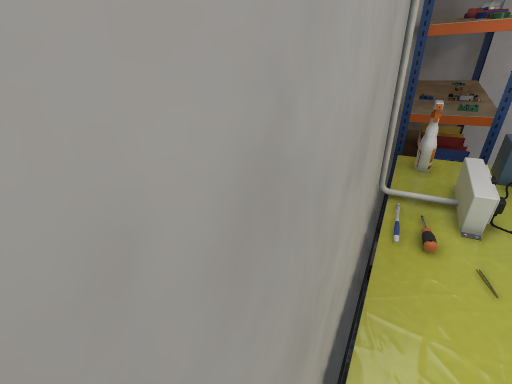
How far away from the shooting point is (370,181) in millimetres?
639

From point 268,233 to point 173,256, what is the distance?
0.066 m

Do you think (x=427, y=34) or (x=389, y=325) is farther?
(x=427, y=34)

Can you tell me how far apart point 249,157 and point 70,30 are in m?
0.067

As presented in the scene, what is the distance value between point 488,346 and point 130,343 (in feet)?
2.257

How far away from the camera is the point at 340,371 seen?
1.054 metres

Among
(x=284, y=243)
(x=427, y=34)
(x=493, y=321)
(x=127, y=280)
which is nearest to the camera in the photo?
(x=127, y=280)

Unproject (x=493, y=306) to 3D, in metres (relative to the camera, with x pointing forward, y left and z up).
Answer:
(0.570, -0.505, -0.244)

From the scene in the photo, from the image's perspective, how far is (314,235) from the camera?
0.739 feet

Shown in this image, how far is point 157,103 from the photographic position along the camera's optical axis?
2.41 inches

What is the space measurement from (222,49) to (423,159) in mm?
1181

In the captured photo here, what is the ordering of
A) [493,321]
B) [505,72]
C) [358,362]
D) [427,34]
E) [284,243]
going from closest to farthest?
1. [284,243]
2. [358,362]
3. [493,321]
4. [427,34]
5. [505,72]

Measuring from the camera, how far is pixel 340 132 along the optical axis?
0.788ft

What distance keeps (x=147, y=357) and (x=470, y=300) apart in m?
0.739

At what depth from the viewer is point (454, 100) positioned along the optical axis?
4.736 feet

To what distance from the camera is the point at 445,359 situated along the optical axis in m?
0.491

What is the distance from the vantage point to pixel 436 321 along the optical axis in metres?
0.552

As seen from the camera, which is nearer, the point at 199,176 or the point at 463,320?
the point at 199,176

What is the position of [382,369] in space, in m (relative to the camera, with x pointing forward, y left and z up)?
(0.485, -0.229, -0.321)

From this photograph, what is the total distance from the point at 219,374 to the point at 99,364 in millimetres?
70

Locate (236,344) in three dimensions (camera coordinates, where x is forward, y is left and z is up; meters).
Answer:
(0.125, 0.009, -0.071)

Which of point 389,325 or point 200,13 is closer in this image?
point 200,13

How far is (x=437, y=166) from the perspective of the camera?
43.66 inches
